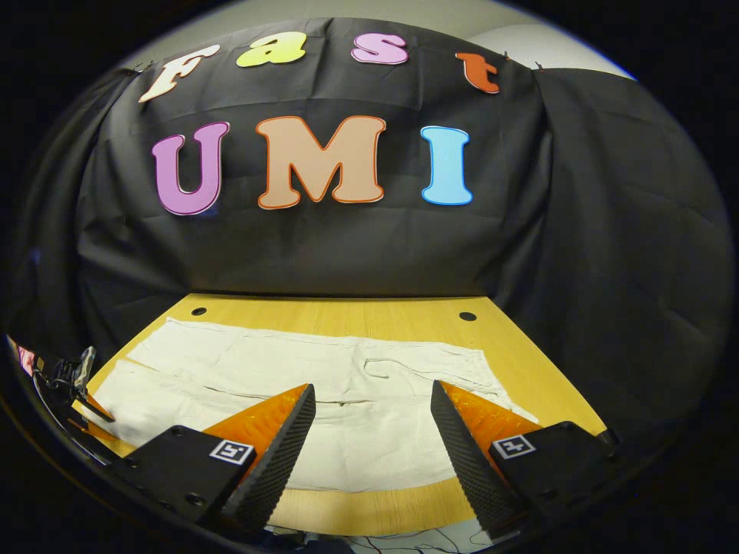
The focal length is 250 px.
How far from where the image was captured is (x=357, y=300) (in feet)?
2.54

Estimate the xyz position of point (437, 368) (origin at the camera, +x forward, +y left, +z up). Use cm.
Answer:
(45.8, -13.9, -21.0)

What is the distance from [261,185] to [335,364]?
53.0 centimetres

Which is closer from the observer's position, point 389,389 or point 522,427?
point 522,427

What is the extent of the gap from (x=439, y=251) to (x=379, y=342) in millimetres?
358

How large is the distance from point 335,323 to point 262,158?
0.54 meters

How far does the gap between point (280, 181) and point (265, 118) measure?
8.85 inches

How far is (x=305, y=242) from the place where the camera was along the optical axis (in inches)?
26.25

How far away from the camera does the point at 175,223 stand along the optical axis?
561 mm

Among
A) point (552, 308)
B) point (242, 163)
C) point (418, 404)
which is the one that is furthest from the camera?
point (552, 308)

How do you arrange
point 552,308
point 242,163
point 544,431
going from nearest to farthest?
point 544,431 → point 242,163 → point 552,308

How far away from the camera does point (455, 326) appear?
629 mm

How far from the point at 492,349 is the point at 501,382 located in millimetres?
124

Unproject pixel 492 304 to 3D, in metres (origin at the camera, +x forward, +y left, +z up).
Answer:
(0.753, -0.410, -0.101)

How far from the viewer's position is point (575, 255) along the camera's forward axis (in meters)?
0.62

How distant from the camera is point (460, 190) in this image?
0.66m

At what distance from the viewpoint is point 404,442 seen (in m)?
0.29

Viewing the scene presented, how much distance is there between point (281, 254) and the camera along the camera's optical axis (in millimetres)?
673

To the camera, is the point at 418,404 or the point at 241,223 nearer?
the point at 418,404

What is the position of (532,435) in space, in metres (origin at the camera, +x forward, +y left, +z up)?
(0.063, -0.066, -0.071)

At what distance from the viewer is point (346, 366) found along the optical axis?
466 millimetres

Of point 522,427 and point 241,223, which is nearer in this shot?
point 522,427

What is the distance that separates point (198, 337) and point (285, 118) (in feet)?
2.25
